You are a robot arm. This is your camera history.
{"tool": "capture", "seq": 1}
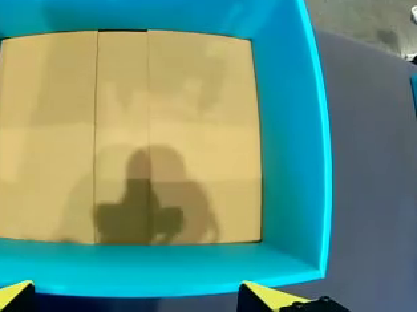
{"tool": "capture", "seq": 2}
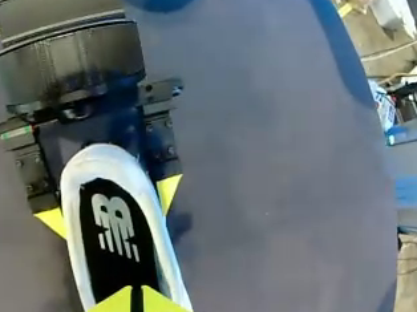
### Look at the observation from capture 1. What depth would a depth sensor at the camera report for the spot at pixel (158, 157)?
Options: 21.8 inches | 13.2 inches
13.2 inches

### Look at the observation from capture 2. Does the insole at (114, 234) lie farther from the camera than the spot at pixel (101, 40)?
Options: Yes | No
Yes

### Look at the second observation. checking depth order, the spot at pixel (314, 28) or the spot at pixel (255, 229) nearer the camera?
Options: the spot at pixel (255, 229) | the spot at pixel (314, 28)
the spot at pixel (255, 229)

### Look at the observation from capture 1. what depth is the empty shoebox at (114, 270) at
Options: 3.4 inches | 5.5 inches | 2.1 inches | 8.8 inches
8.8 inches

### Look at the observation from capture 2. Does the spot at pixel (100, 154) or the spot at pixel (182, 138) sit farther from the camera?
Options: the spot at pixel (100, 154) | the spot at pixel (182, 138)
the spot at pixel (182, 138)

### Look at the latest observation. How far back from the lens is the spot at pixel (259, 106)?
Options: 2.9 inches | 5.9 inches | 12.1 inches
12.1 inches

